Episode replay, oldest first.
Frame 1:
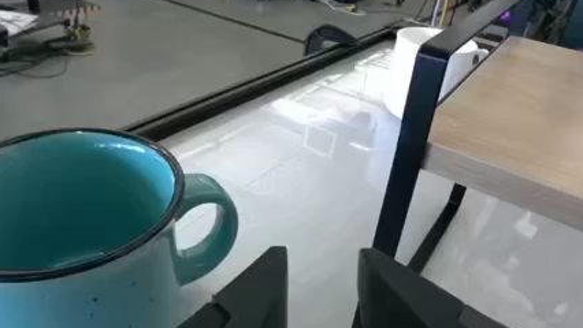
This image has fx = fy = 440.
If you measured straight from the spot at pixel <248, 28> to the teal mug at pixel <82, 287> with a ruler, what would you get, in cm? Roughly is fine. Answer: 275 cm
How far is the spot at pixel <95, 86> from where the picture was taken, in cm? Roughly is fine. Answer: 203 cm
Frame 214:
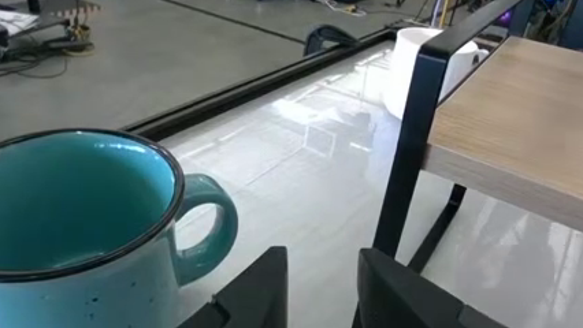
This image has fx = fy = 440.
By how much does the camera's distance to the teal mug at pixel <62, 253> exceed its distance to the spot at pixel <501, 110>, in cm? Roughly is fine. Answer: 6 cm
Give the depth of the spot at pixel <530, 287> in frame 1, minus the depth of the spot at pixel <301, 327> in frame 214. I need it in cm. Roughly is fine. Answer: 5 cm
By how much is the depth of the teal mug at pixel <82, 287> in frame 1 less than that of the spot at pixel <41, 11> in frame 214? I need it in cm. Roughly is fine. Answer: 236 cm
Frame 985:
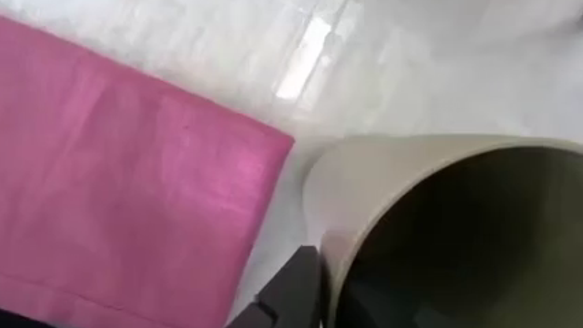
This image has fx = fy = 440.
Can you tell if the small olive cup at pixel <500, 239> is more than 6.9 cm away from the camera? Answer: yes
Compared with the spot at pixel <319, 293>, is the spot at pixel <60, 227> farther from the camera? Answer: yes
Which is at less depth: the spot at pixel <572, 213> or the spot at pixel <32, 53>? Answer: the spot at pixel <572, 213>
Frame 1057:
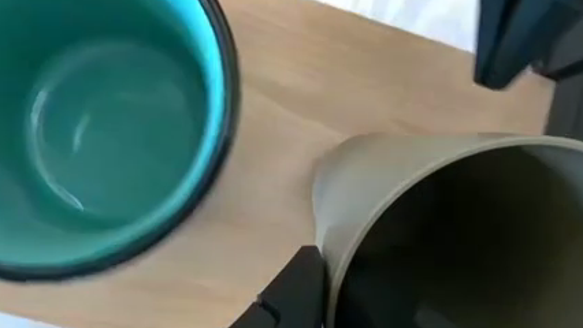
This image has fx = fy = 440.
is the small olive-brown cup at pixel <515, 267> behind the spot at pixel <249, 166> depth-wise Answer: no
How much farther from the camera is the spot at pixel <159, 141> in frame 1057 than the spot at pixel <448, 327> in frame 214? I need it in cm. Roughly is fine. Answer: 15 cm
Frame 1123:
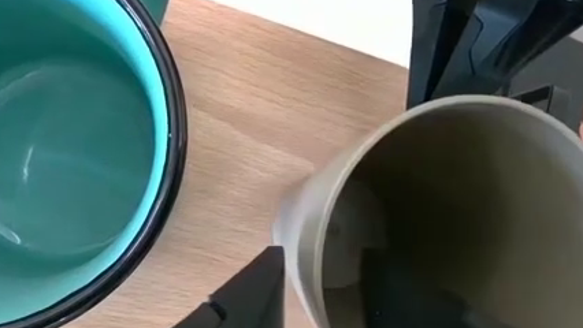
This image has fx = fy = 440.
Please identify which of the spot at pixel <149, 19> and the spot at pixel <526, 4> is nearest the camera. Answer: the spot at pixel <149, 19>
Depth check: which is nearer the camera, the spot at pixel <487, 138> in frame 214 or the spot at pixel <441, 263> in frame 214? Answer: the spot at pixel <487, 138> in frame 214
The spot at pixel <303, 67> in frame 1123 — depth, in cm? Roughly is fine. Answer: 24 cm
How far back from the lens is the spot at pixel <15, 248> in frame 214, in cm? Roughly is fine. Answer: 22 cm
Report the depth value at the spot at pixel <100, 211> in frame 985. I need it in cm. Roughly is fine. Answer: 19 cm
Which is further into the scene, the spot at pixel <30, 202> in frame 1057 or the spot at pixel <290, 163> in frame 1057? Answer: the spot at pixel <290, 163> in frame 1057
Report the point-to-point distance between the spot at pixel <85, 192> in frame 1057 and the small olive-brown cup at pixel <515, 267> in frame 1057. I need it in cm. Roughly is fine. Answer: 19 cm
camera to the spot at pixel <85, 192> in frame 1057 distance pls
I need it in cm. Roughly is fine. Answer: 21 cm
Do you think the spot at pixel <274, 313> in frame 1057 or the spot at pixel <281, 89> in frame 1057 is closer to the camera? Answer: the spot at pixel <274, 313> in frame 1057
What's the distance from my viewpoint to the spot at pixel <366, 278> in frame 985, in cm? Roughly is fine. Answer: 9 cm
